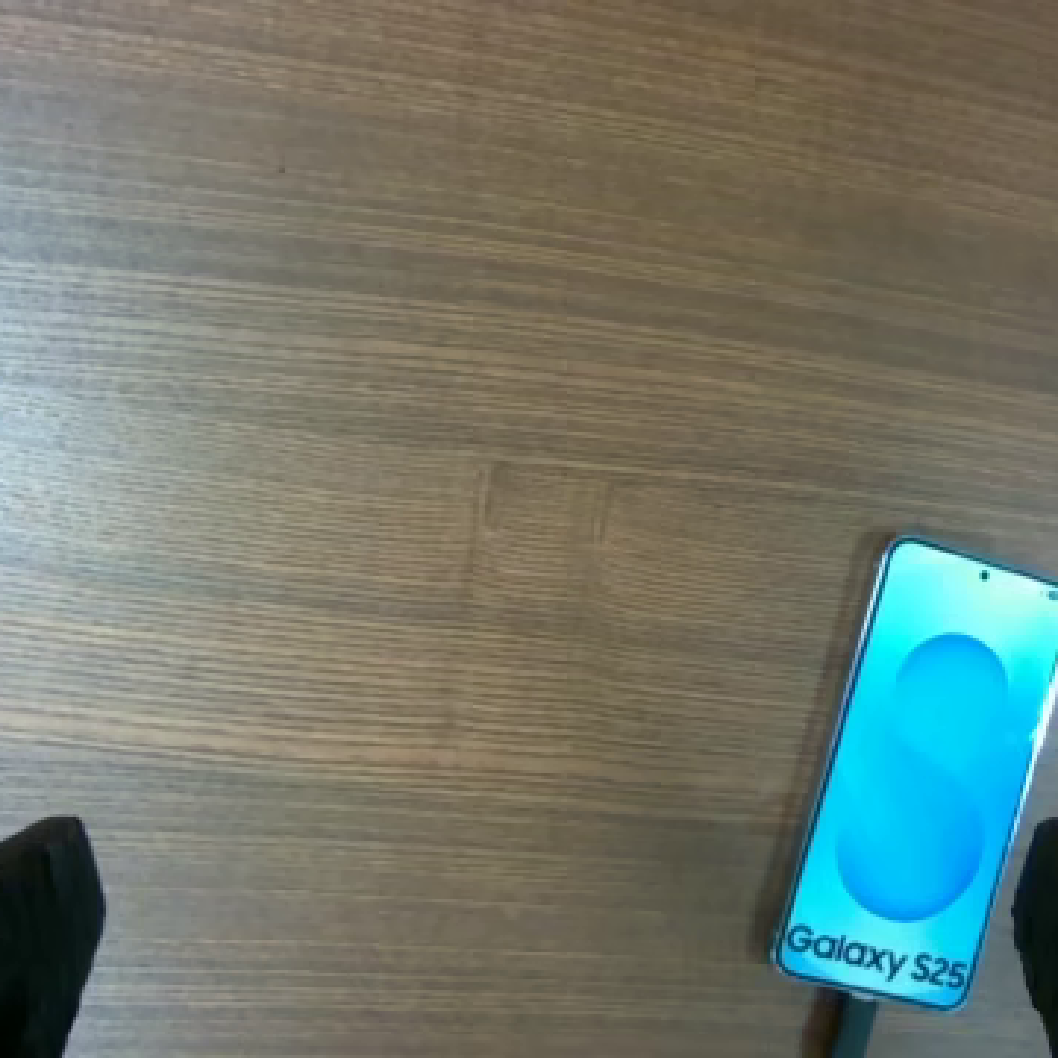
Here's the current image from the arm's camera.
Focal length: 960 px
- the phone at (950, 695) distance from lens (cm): 31
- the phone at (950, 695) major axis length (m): 0.15
